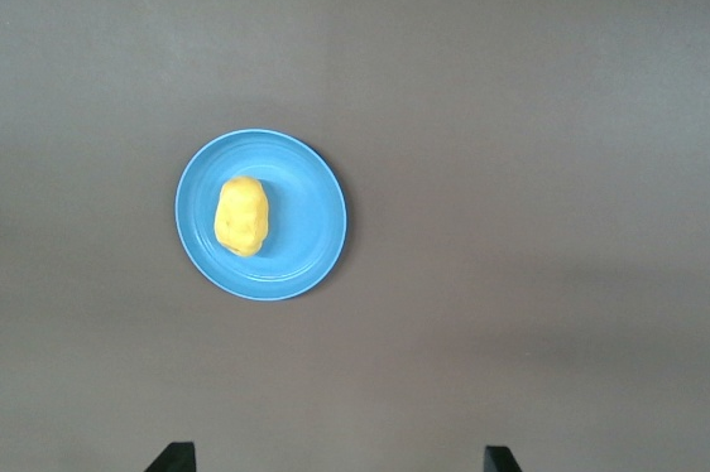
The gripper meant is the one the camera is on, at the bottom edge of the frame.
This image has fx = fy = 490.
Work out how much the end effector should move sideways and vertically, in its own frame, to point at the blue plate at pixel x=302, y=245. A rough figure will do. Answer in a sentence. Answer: Move the gripper 74 millimeters to the left and 50 millimeters up.
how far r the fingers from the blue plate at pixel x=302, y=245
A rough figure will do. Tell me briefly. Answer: Approximately 441 millimeters.
